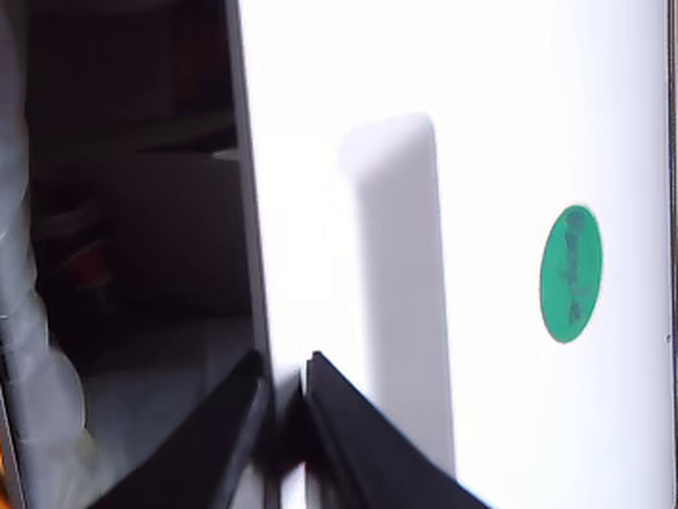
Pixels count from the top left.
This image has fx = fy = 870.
Operator: Give me the direct distance from the spot at pixel (x=282, y=364) to the spot at pixel (x=282, y=425). In cm, please.
Robot: It's about 0.9 centimetres.
Operator: Relative to the camera, is the spot at pixel (x=184, y=349) nearer than the spot at pixel (x=282, y=364)?
Robot: nope
Operator: Need depth of the spot at pixel (x=282, y=425) from the camera. In cm, please.
Robot: Close to 12.6 centimetres.
Operator: Which one is more in the foreground, the spot at pixel (x=96, y=414) or the spot at pixel (x=182, y=238)?
Robot: The spot at pixel (x=96, y=414) is the nearer one.
